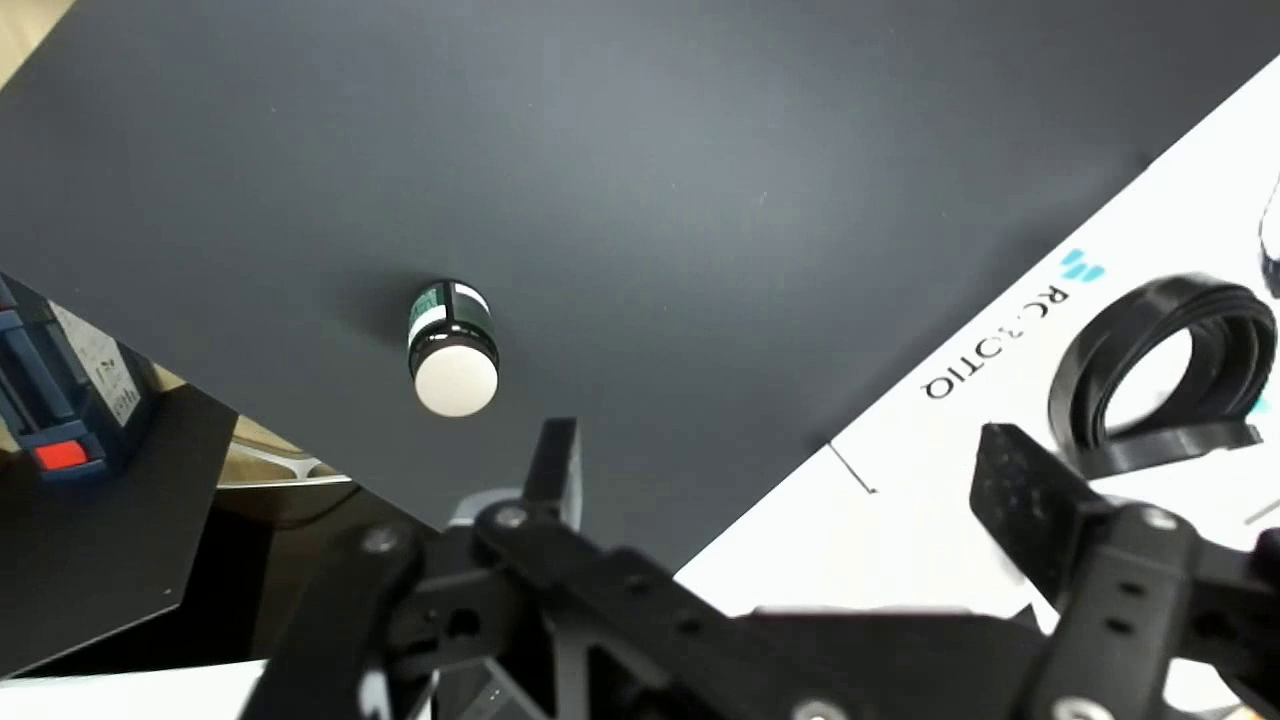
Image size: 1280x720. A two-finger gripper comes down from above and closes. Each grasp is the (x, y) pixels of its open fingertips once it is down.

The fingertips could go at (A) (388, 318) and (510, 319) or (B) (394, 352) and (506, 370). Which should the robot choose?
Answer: B

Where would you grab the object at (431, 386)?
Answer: [[393, 364], [511, 356]]

